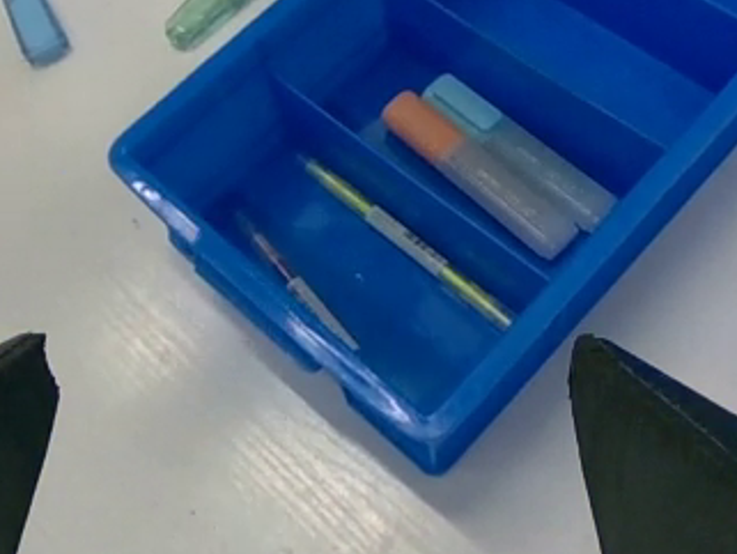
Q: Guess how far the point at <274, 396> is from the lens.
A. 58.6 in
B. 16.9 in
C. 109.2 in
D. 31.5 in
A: B
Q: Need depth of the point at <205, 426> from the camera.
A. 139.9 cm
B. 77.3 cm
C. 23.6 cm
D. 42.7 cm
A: D
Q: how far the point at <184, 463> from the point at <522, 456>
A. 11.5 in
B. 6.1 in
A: B
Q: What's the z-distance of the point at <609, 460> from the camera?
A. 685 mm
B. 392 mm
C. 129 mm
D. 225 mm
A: C
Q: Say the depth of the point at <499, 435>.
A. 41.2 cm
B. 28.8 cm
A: A
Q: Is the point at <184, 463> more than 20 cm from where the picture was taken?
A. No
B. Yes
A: B
